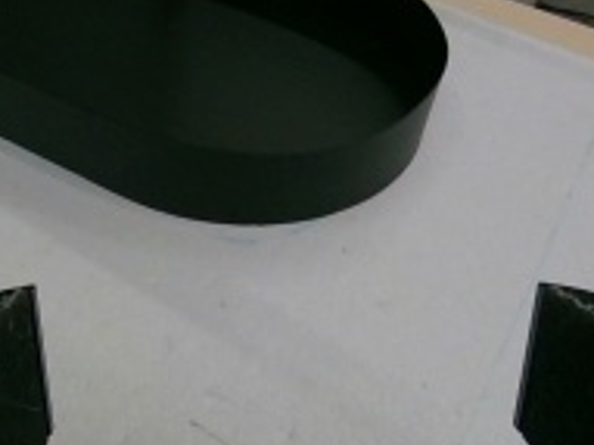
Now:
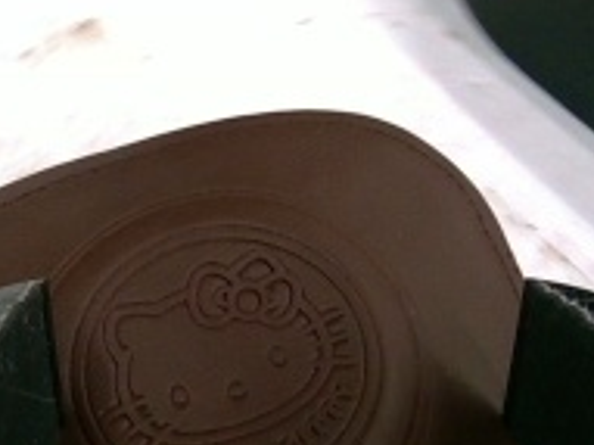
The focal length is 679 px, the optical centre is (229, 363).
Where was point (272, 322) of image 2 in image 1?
out of view
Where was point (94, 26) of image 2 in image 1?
out of view
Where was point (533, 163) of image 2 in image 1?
out of view
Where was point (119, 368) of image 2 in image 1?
out of view
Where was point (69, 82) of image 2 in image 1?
out of view
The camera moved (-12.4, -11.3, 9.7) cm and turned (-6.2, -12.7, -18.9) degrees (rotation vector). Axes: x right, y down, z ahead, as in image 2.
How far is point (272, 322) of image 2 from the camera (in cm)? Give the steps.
In image 1: out of view, so can't triangulate
Estimated depth ≈ 10.0 cm
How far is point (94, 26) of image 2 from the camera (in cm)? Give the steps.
In image 1: out of view, so can't triangulate
Estimated depth ≈ 18.1 cm
